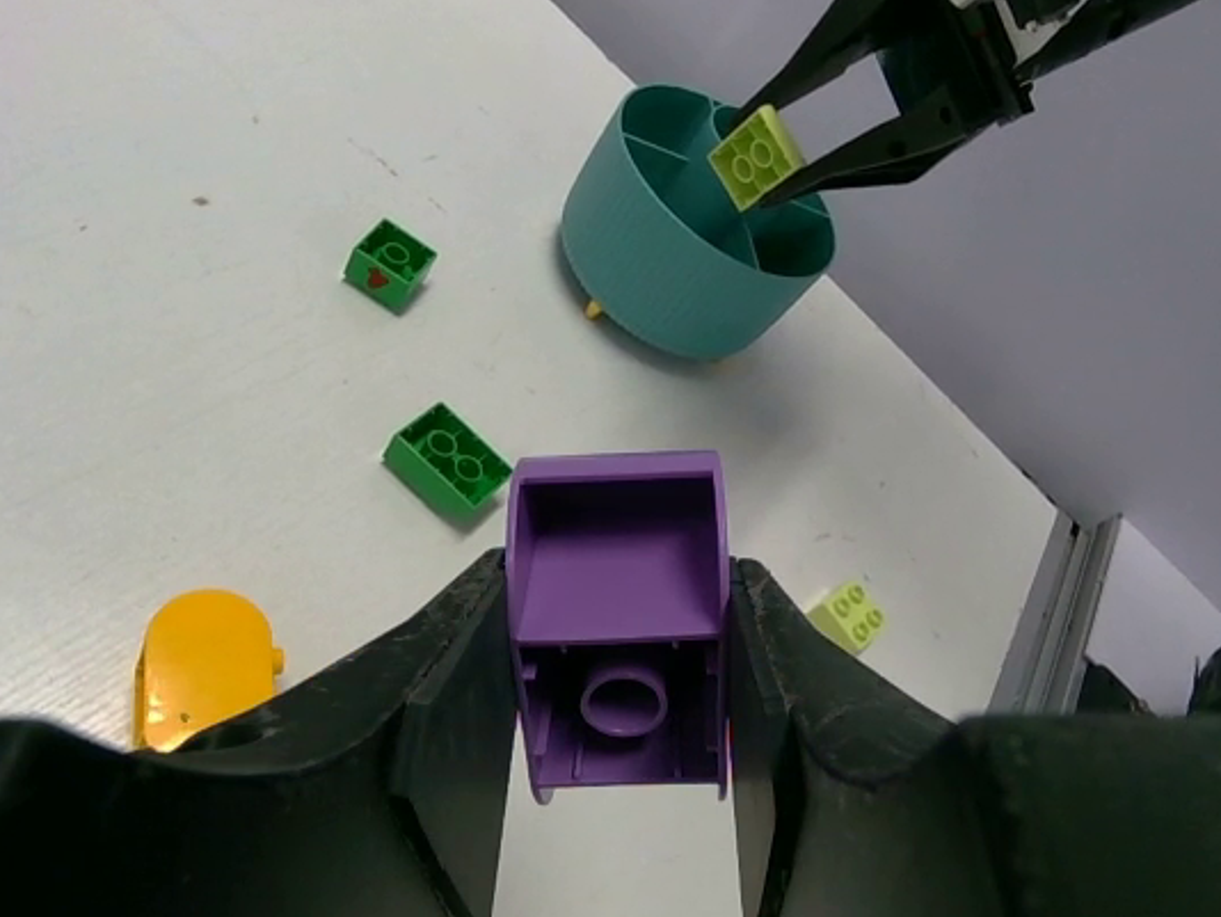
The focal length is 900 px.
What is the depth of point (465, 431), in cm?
40.9
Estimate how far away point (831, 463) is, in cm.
57.7
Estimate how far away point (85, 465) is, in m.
0.333
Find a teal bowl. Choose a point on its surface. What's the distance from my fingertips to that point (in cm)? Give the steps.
Where the fingertips would meet: pixel (625, 576), depth ≈ 14.9 cm
Teal bowl: pixel (698, 273), depth ≈ 47.0 cm
Forward = object depth - fingertip depth = 47.0 - 14.9 = 32.1 cm
Right of the fingertips ≈ 2.7 cm
Down from the fingertips ≈ -12.2 cm
Straight-line distance = √(forward² + right² + down²) = √(32.1² + 2.7² + (-12.2)²) = 34.4 cm
